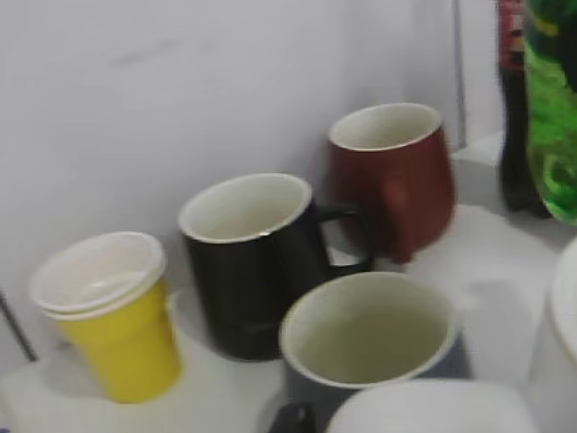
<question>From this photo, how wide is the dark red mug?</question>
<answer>Roughly 8.9 cm</answer>
